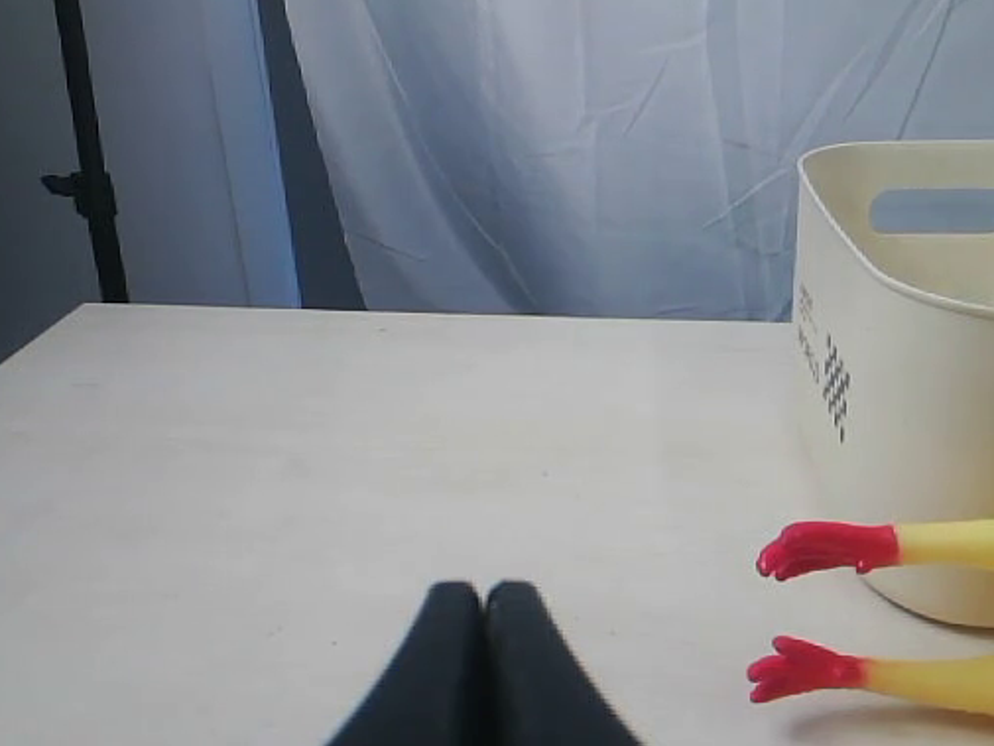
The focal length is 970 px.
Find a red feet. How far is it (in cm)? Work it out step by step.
Position in the image: (804, 666)
Edge pixels: (748, 673), (849, 656)
Size in pixels = √((849 − 748)² + (673 − 656)²) = 102 px
Physical size ≈ 3.8 cm
Depth = focal length × physical size ÷ size in pixels = 970 × 3.8 ÷ 102 = 36.1 cm
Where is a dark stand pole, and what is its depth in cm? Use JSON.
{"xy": [87, 187], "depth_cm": 80.5}
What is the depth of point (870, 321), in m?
0.39
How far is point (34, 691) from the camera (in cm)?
38.8
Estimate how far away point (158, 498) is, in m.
0.51
